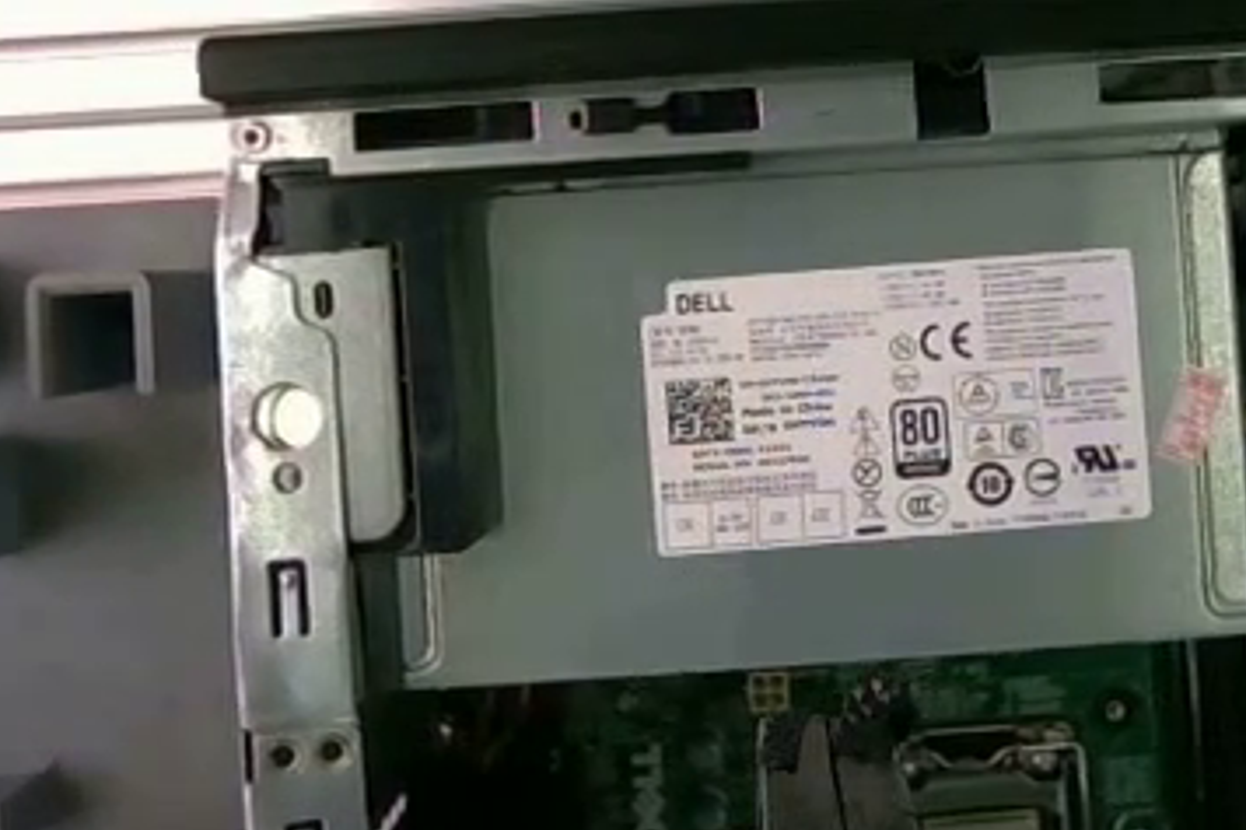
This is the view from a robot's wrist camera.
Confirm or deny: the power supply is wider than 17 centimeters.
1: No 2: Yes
1
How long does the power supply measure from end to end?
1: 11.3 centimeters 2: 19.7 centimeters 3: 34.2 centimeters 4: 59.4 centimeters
1
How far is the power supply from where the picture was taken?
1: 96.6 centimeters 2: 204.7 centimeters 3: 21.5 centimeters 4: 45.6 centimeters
3
